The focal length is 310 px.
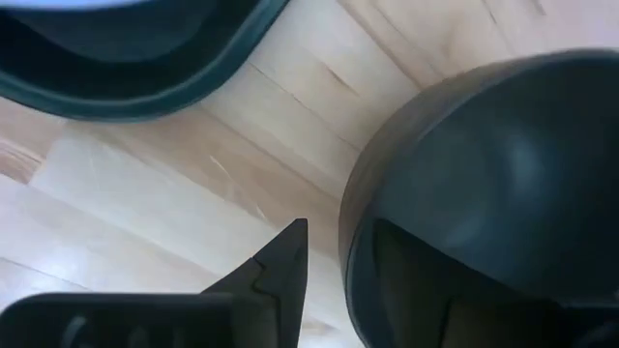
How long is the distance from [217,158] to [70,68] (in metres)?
0.069

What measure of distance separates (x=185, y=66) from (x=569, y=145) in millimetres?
182

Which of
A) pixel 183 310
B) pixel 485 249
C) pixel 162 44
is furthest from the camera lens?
pixel 485 249

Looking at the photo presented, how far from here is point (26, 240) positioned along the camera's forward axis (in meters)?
0.157

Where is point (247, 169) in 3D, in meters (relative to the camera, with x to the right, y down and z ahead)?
(-0.033, -0.003, 0.167)

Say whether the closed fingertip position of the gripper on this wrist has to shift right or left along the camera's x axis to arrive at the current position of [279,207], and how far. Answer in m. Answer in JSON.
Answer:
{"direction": "left", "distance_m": 0.028}

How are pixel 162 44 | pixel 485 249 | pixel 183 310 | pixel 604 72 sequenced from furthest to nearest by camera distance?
1. pixel 485 249
2. pixel 162 44
3. pixel 604 72
4. pixel 183 310

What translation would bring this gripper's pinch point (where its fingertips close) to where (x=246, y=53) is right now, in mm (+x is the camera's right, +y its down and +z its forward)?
(-36, -67, 15)

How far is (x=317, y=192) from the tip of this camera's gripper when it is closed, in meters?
0.072

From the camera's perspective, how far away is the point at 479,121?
0.159 metres

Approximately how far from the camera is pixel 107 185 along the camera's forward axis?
0.155m

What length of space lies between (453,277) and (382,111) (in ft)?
0.392

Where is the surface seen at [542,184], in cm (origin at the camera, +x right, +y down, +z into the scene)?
(12.6, 0.5, 16.9)

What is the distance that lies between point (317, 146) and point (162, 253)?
0.346 ft

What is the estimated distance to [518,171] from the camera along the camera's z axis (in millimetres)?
172

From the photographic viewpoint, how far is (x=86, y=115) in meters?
0.122

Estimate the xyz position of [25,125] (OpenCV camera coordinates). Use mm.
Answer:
(-126, -22, 138)

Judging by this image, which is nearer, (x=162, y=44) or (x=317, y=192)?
(x=162, y=44)

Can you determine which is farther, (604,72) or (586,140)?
(586,140)

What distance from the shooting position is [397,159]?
0.094 meters

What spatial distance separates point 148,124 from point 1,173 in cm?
7.0

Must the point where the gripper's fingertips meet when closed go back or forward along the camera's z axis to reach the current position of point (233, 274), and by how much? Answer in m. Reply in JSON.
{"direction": "back", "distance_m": 0.043}

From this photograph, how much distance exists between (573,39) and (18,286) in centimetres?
33.5

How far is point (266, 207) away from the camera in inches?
6.99

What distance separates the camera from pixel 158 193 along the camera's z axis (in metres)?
0.162

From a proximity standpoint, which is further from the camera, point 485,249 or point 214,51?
point 485,249

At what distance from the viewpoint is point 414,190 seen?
172 mm
